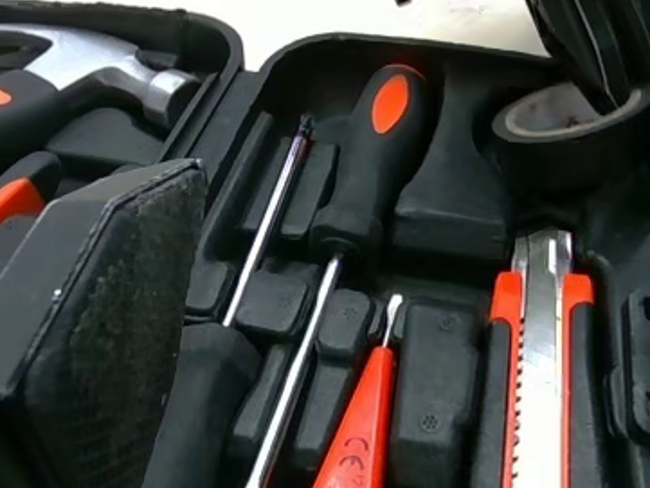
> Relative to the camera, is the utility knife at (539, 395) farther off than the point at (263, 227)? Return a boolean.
false
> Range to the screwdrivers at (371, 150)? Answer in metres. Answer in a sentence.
The distance between the lens and the screwdrivers at (371, 150) is 0.231 metres.
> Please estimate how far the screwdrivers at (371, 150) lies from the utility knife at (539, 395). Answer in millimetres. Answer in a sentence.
The screwdrivers at (371, 150) and the utility knife at (539, 395) are 99 millimetres apart.
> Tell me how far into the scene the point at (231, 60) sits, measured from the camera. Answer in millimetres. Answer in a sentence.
The distance from the camera to the point at (231, 60) is 256 millimetres.
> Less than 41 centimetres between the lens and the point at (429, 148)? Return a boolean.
true
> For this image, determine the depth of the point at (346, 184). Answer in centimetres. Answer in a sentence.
Seen from the camera, the point at (346, 184) lies at a depth of 22.3 centimetres.
